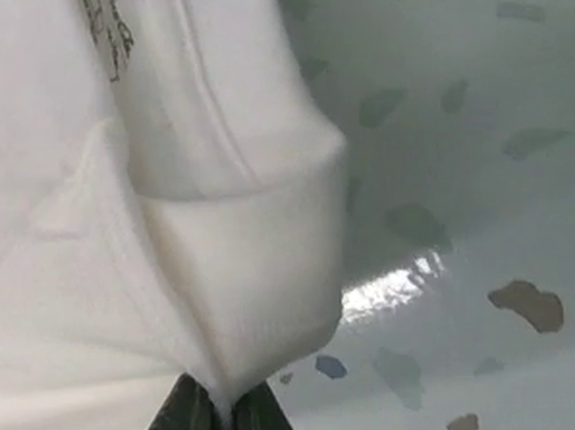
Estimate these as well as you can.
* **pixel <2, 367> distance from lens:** 20.7 cm
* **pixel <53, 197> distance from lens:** 19.9 cm
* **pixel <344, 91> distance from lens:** 20.4 cm
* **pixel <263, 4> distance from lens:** 17.9 cm
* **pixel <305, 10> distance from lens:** 20.2 cm
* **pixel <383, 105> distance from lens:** 20.1 cm
